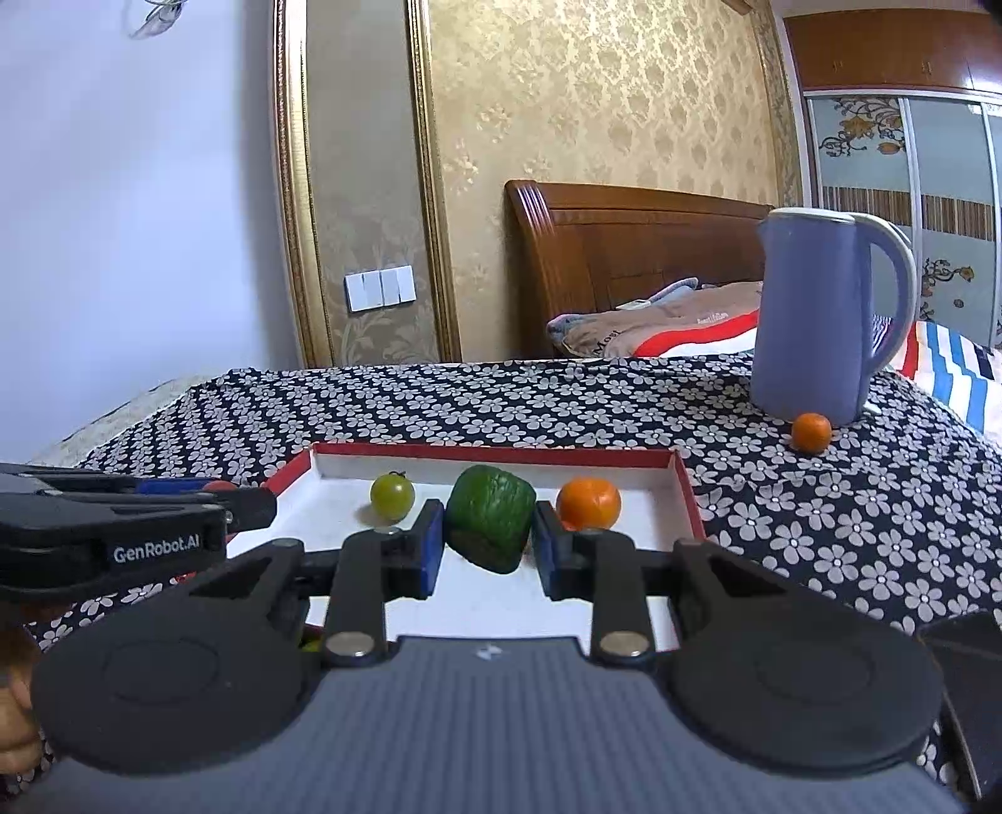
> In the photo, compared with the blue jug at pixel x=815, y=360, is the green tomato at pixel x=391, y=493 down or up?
down
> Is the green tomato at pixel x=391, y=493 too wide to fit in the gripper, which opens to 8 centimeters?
no
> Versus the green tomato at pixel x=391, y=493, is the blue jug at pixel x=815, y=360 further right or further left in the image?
right
